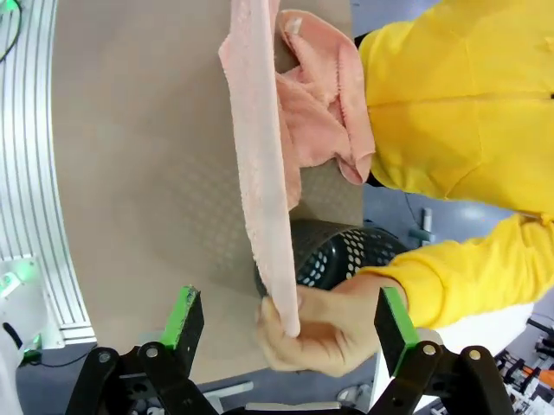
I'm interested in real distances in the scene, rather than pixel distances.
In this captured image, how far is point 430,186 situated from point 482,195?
0.410 ft

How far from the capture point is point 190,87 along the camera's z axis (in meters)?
0.499

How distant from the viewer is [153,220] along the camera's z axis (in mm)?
518

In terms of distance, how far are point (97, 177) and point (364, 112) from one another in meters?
0.508

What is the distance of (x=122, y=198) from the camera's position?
1.610 ft

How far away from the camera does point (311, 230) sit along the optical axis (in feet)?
1.630

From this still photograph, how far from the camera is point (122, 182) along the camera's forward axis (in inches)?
19.15

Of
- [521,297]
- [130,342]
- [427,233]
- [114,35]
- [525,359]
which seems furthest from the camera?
[525,359]

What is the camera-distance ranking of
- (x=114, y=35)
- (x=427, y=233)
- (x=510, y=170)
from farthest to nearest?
(x=427, y=233)
(x=114, y=35)
(x=510, y=170)

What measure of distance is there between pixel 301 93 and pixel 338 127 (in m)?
0.088

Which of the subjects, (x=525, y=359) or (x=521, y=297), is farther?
(x=525, y=359)

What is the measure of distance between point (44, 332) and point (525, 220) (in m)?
1.020

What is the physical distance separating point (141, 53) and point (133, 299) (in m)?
0.443

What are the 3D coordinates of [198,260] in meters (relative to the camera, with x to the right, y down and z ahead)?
(-0.146, 0.088, 0.560)

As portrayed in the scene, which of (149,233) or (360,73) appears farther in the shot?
(360,73)

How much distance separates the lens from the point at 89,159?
0.458 m

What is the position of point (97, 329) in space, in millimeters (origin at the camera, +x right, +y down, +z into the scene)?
(-350, 227, 508)

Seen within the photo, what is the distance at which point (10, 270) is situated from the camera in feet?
1.708

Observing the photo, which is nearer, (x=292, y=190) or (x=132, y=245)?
(x=132, y=245)

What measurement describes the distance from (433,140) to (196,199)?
424 mm

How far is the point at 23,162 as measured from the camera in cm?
51.5

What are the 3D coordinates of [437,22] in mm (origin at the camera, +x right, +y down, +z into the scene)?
(278, -333, 424)

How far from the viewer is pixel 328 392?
1952mm
